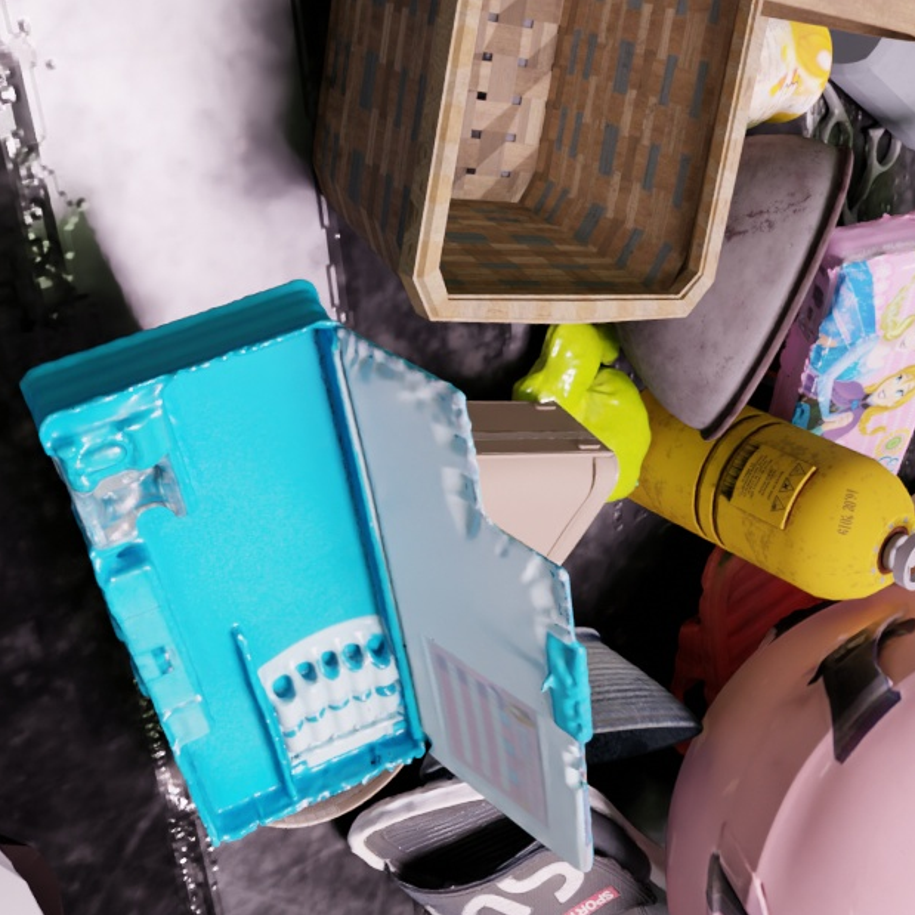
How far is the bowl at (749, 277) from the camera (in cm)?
60.9
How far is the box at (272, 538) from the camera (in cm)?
46.5
